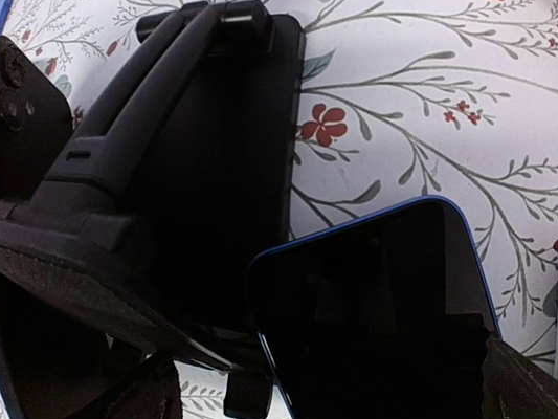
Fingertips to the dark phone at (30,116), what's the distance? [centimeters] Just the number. 14.3
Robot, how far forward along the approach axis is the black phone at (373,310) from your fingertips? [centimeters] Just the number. 1.6
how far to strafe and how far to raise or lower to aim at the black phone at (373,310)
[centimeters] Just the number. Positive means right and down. [1.3, -0.9]
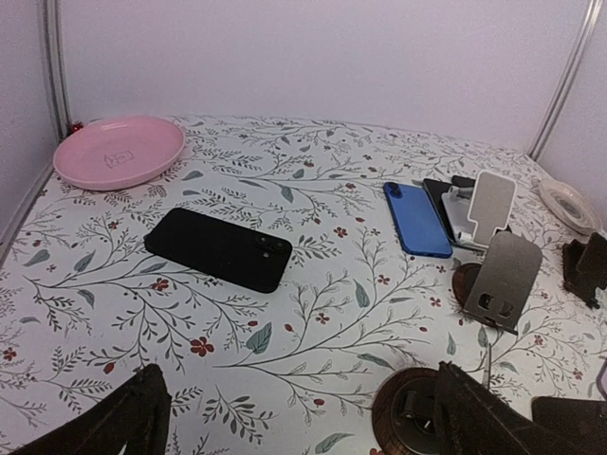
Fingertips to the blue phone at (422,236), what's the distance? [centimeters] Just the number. 33.4
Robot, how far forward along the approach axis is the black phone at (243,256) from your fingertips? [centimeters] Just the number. 20.9
